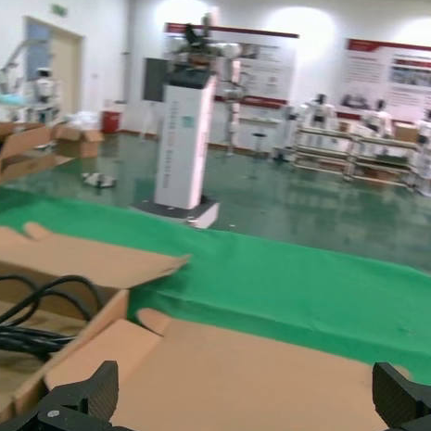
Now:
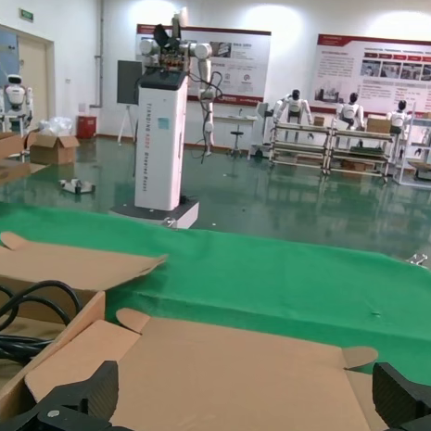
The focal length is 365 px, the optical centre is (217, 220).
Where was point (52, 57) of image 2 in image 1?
[81, 53]
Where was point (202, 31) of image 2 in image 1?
[230, 31]
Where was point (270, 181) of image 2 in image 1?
[290, 185]
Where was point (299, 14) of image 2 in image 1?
[330, 17]
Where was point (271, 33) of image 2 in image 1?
[299, 36]
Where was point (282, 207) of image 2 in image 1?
[301, 212]
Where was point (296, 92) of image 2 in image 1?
[321, 96]
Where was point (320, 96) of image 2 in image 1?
[346, 102]
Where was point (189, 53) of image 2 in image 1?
[217, 52]
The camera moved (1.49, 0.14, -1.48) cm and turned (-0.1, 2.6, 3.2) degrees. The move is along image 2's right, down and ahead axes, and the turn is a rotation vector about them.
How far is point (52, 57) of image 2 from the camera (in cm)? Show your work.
Same point in image 1: (81, 53)
Lens distortion: small
Corrected for the turn = (81, 53) rotated by (0.1, -2.6, -3.2) degrees = (52, 58)
Parallax in y = 58 - 57 = 1 px, too small to triangulate
Depth ≈ 592.7 cm
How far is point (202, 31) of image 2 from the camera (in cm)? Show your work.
Same point in image 1: (230, 31)
Lens distortion: small
Corrected for the turn = (230, 31) rotated by (0.1, -2.6, -3.2) degrees = (203, 30)
Parallax in x = 203 - 202 = 1 px, too small to triangulate
Depth ≈ 622.3 cm
